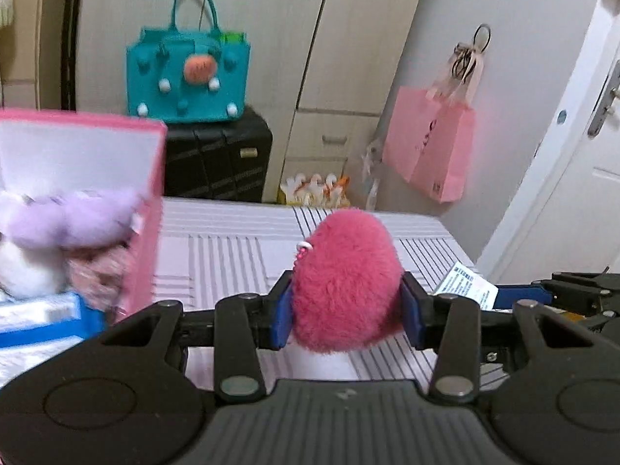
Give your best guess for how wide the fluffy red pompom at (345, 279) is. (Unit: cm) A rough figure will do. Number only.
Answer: 4
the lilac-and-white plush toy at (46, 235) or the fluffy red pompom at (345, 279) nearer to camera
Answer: fluffy red pompom
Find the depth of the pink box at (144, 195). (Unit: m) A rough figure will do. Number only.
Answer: 0.21
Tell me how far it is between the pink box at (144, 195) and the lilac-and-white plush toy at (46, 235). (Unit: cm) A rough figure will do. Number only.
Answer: 8
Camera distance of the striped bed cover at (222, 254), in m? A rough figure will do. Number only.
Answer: 0.35
